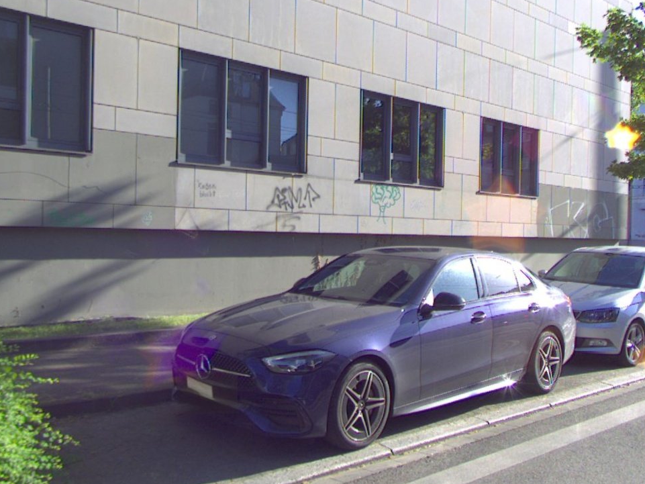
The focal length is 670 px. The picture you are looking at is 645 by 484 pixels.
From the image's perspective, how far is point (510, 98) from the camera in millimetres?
15799

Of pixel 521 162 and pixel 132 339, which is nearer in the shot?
pixel 132 339

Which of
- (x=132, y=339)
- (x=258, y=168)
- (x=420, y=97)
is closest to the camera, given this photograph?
(x=132, y=339)

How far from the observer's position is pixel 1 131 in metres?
8.09

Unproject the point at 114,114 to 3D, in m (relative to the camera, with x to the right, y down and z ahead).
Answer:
(-2.87, -1.69, 9.01)

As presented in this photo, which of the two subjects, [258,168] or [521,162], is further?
[521,162]

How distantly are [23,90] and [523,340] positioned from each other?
657cm

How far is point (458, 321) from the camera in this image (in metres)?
5.80

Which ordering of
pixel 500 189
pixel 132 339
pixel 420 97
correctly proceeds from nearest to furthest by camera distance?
1. pixel 132 339
2. pixel 420 97
3. pixel 500 189

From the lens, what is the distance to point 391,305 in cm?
542

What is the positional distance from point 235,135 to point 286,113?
1.21 m

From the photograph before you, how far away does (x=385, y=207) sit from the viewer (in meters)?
12.9

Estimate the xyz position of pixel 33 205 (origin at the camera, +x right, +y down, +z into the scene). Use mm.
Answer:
(-3676, -455, 8273)

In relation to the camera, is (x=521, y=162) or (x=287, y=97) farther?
(x=521, y=162)

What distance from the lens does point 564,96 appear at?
57.7 feet

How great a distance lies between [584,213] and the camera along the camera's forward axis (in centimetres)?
1843

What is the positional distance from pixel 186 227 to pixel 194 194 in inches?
19.4

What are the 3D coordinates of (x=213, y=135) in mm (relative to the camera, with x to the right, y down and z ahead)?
(-1706, -1589, 10278)

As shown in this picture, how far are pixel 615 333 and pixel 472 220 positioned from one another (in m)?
6.56

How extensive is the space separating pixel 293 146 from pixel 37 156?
14.9 ft

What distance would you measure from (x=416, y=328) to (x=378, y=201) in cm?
744

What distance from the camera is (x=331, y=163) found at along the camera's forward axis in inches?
467

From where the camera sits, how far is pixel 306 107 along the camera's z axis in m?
11.4
